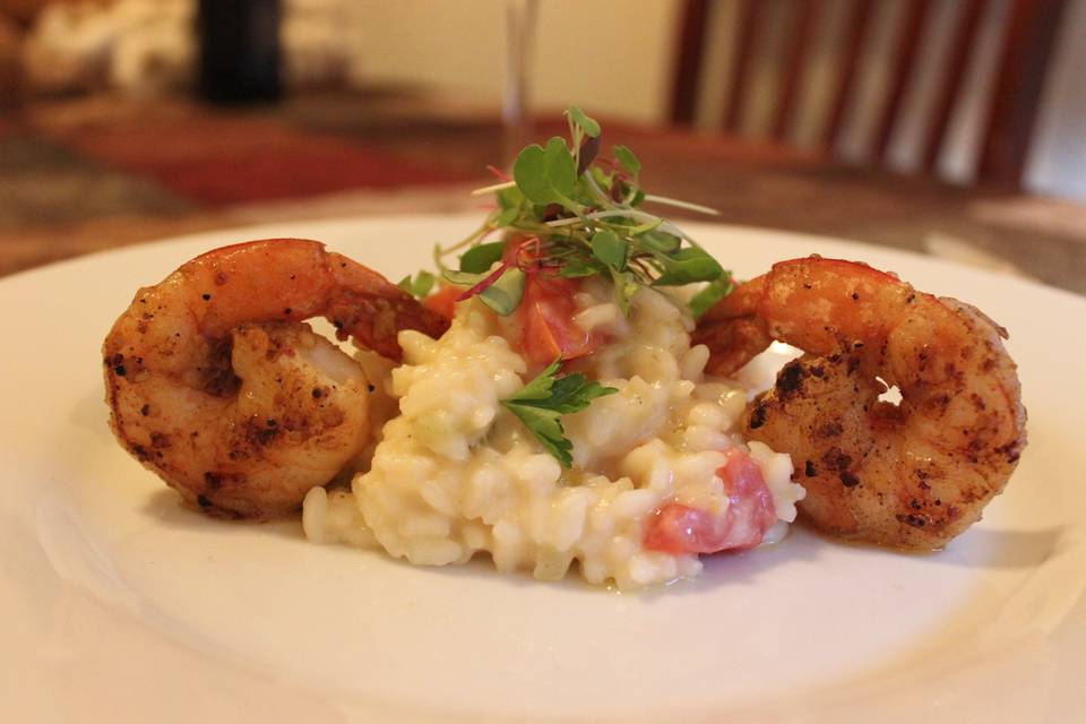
Prompt: Before I do anything, I need to know how wide the blackened shrimp @ (252, 371) is. Round it. Spell it out.
Response: five centimetres

Prompt: How long is the creamy rice @ (527, 490) please? Round it. Spell it out.
Response: eight centimetres

Prompt: Any idea how far the blackened shrimp @ (252, 371) is from the creamy rice @ (527, 490)? Round it. Spell it out.
Response: five centimetres

